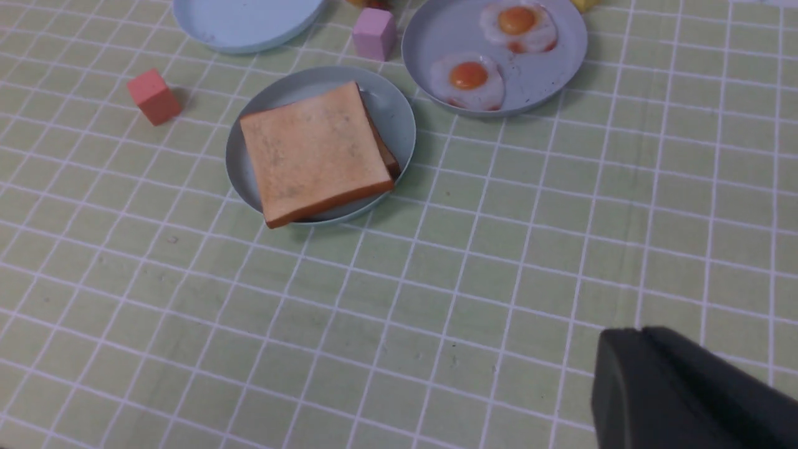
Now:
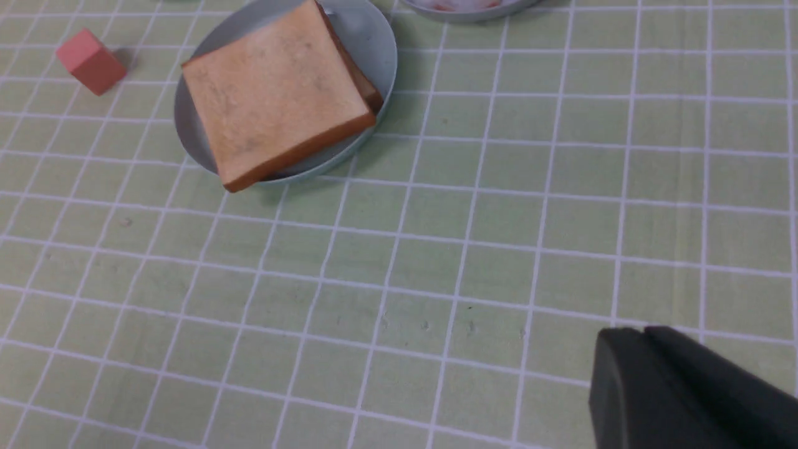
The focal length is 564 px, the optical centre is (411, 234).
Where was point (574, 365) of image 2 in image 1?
[531, 399]
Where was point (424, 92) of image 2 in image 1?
[433, 167]
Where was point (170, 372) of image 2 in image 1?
[202, 370]
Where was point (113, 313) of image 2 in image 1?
[156, 315]
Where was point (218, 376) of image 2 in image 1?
[243, 378]
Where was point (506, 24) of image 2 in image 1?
[503, 123]
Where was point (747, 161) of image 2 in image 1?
[674, 259]
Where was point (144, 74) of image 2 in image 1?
[197, 114]
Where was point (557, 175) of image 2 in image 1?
[532, 250]
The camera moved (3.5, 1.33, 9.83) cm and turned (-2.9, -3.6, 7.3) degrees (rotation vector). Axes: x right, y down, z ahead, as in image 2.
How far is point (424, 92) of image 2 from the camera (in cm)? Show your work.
Same point in image 1: (433, 167)
Lens distortion: small
Without the rotation = (433, 167) rotated by (2.9, 3.6, -7.3) degrees = (458, 133)
Shift in y = 133 - 92 = 41 px
Pixels from centre = 133 - 234 = -101 px
Depth = (focal length · move down - pixels from centre · move ahead) / shift = (564 · 1.33 - (-101) · 9.83) / 41 = (750.12 - (-992.83)) / 41 = 1742.95 / 41 = 42.5 cm
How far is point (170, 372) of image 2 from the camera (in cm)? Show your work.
Same point in image 1: (202, 370)
Lens distortion: small
Without the rotation = (202, 370) rotated by (2.9, 3.6, -7.3) degrees = (260, 360)
Shift in x = 260 - 170 = 90 px
Pixels from centre = 260 - 411 = -151 px
Depth = (focal length · move right - pixels from centre · move ahead) / shift = (564 · 3.5 - (-151) · 9.83) / 90 = (1974 - (-1484.33)) / 90 = 3458.33 / 90 = 38.4 cm
